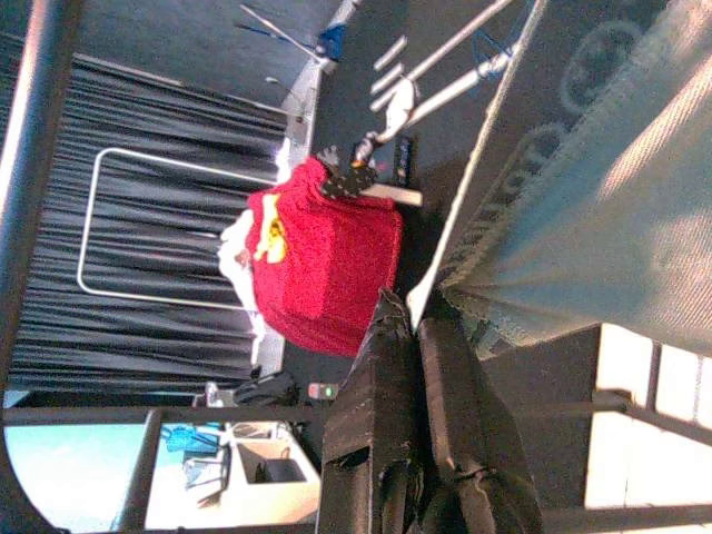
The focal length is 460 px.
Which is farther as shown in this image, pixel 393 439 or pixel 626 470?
pixel 626 470

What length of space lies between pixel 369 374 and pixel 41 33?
269mm

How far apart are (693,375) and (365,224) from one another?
86.5 centimetres

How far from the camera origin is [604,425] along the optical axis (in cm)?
88.3

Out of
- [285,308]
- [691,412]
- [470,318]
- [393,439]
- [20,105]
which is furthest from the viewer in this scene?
[285,308]

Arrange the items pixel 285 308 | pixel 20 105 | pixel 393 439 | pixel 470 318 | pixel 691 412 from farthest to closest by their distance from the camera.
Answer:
pixel 285 308 > pixel 691 412 > pixel 20 105 > pixel 470 318 > pixel 393 439

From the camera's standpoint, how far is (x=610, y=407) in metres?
0.743

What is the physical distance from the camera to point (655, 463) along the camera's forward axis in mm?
797

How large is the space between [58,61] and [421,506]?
0.280 metres

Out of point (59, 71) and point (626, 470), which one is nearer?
point (59, 71)

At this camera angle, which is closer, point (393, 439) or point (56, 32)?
point (393, 439)

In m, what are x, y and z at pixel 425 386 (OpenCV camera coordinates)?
(0.010, 0.019, 0.072)

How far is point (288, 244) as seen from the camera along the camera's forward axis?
144.1 centimetres

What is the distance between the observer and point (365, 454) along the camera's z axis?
64 mm

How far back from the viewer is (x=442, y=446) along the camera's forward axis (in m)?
0.061

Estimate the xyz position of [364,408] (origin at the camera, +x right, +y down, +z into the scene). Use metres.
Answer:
(0.001, 0.021, 0.066)

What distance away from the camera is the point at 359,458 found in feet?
0.213

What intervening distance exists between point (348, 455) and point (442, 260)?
0.043 meters

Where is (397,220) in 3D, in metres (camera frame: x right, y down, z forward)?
(0.113, -0.140, 1.358)

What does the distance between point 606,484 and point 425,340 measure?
99.2cm

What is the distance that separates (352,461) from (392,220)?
4.260 feet

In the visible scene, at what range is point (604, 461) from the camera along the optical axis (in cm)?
87.1

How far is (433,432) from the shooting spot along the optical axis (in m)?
0.064
